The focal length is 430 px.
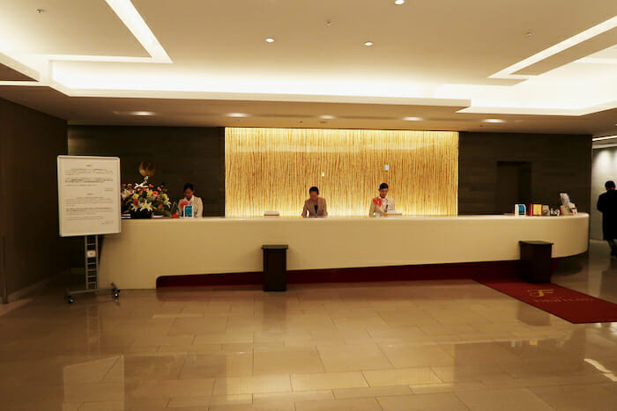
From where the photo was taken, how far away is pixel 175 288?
6820 millimetres

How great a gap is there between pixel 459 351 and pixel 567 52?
406cm

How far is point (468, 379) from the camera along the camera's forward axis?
365 centimetres

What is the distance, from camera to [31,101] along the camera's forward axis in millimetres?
6523

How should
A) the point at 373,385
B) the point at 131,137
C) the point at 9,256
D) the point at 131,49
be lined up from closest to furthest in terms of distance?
the point at 373,385
the point at 131,49
the point at 9,256
the point at 131,137

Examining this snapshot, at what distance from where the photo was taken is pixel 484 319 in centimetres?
532

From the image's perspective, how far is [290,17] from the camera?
442cm

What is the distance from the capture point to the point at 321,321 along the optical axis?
5.19m

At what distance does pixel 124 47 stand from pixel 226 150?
15.3 ft

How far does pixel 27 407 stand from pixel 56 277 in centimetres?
507

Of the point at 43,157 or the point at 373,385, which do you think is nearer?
the point at 373,385

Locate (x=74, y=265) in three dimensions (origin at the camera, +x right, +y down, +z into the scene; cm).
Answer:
(-459, 118, 845)

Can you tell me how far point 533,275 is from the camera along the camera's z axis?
726 centimetres

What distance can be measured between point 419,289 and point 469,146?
5.24 metres

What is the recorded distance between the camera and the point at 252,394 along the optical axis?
133 inches

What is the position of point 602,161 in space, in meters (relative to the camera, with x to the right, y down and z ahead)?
(9.00, -1.35, 13.19)

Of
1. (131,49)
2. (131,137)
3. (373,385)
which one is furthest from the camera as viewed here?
(131,137)

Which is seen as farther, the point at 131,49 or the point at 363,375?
the point at 131,49

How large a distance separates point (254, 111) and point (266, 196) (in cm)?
281

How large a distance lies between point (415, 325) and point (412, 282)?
7.51ft

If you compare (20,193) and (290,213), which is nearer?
(20,193)

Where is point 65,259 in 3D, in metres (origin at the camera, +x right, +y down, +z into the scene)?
(-4.57, 1.01, 8.11)

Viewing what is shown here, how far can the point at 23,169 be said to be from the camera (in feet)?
22.3
